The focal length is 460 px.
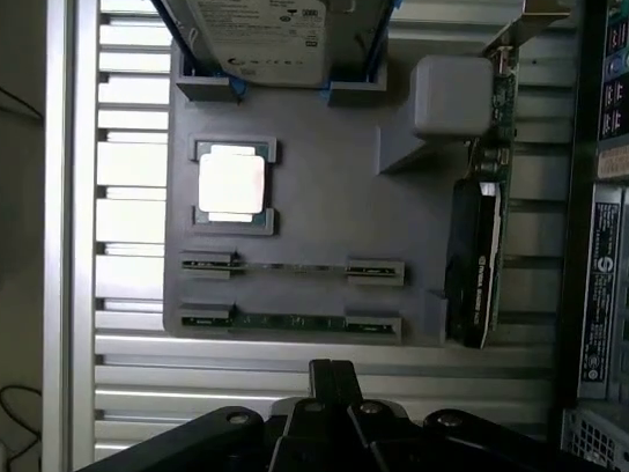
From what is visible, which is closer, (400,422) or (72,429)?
(400,422)

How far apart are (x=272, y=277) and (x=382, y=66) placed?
0.150 metres

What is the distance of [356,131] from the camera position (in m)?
0.309

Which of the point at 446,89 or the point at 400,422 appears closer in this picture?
the point at 400,422

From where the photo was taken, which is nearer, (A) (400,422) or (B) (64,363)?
(A) (400,422)

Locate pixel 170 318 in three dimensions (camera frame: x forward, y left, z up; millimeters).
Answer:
(312, 100, -58)

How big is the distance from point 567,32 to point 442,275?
0.188 m

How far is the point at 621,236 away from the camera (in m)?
0.300

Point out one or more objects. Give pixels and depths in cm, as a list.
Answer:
- ram (291, 322): 30.1 cm

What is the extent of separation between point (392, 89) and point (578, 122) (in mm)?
122

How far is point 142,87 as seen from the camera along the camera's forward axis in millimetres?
315

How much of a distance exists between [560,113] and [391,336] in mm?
194

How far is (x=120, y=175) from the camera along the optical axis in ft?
1.034

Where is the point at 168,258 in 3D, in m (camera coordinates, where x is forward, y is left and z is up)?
(0.310, 0.101, -0.016)

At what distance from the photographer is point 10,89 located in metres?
1.135

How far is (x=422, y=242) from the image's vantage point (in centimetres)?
31.1

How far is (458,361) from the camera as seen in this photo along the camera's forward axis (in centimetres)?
32.3

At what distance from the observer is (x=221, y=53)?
251 millimetres
